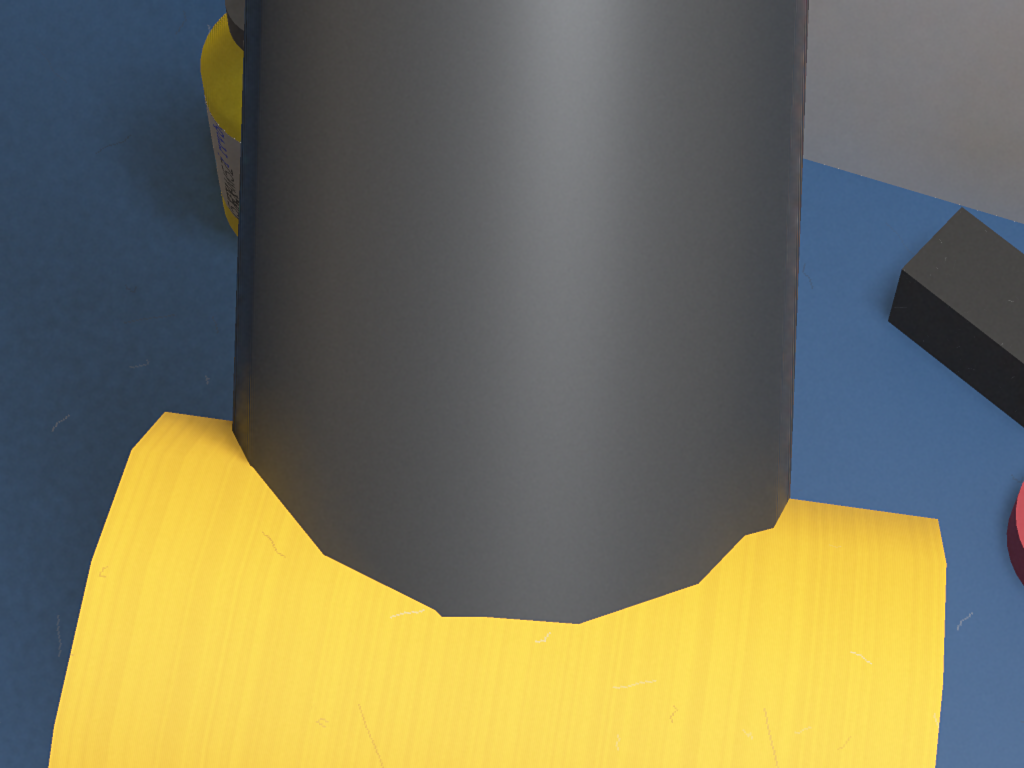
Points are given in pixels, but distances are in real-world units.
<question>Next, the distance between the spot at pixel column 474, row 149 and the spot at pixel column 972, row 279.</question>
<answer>61 centimeters</answer>
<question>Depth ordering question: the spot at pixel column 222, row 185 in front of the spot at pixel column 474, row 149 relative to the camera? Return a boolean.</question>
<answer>False</answer>
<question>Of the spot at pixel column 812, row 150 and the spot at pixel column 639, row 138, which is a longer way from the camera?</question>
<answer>The spot at pixel column 812, row 150</answer>
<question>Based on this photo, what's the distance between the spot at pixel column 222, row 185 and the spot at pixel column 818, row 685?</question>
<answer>64 centimeters</answer>
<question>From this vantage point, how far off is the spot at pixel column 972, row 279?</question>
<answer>97 centimeters</answer>
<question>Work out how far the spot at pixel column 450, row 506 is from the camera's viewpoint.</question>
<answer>38 centimeters</answer>
